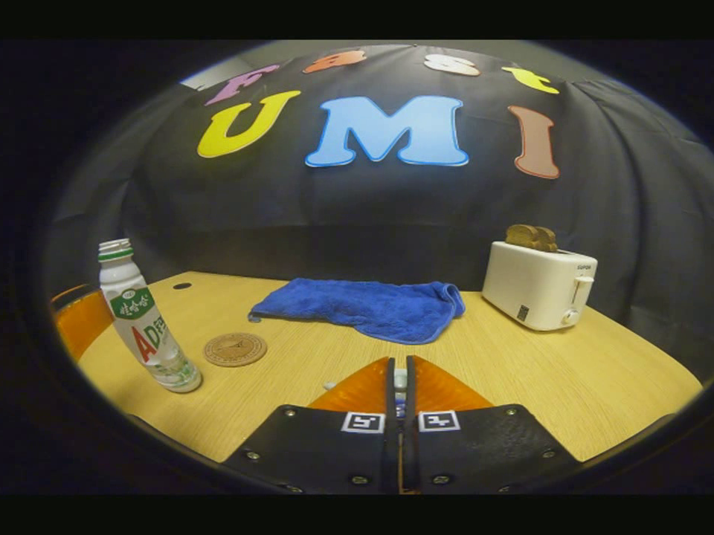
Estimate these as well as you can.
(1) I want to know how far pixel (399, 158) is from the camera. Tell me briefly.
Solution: Looks like 20.1 inches.
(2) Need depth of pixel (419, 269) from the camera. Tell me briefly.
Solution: Around 22.7 inches.
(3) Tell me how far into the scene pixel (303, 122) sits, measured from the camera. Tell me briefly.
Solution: Around 20.9 inches.
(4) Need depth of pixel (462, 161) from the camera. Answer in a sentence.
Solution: Its depth is about 18.9 inches.
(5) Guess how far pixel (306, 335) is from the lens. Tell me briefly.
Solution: Looks like 14.0 inches.
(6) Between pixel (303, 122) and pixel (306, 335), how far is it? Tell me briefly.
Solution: 23.1 inches or so.
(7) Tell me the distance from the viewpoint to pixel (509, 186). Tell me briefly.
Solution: Roughly 18.7 inches from the viewpoint.
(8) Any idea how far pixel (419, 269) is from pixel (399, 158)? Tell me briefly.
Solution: 12.0 inches or so.
